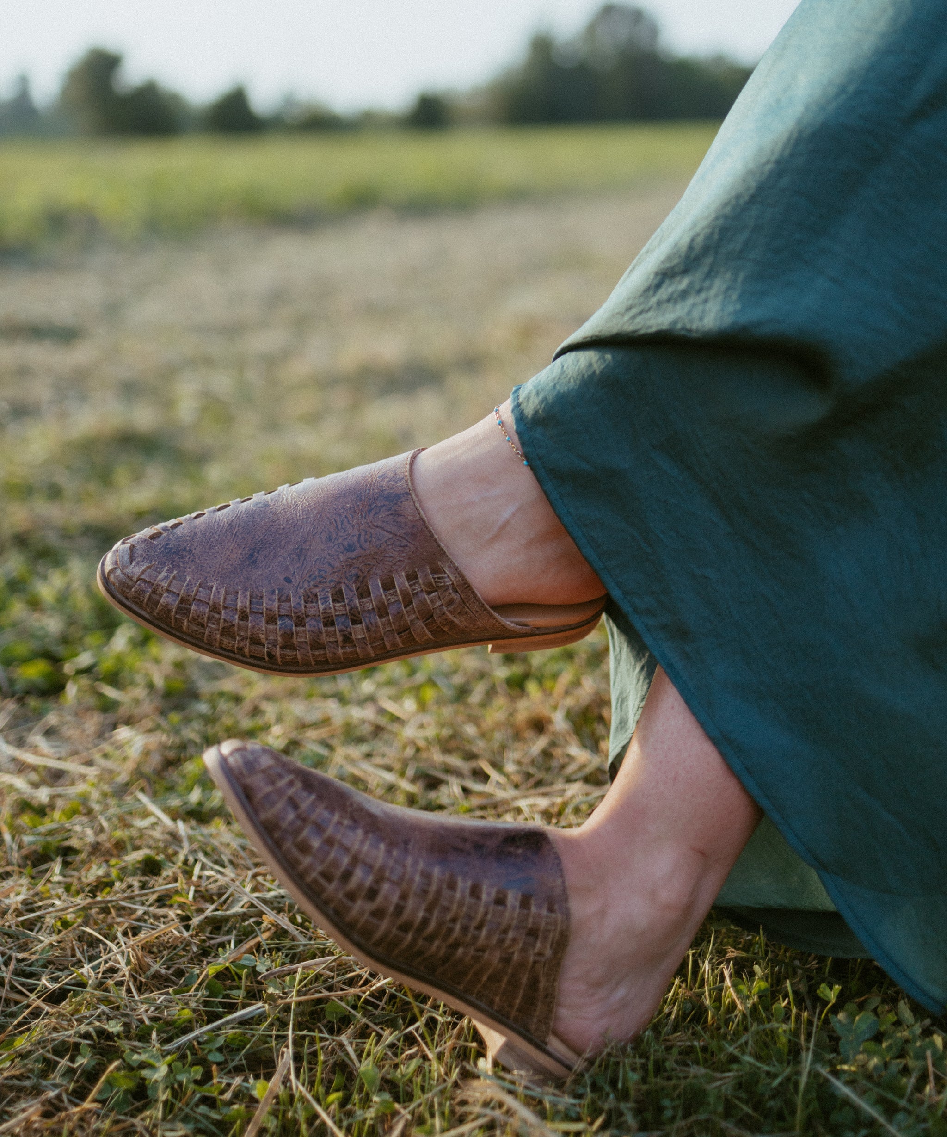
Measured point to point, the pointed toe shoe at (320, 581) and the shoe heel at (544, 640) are 0.133 m apart.
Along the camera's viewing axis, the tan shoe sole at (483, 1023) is 0.556 m out.
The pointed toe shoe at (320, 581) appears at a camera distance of 0.638 m.
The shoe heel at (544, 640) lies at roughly 0.676 m from the camera.
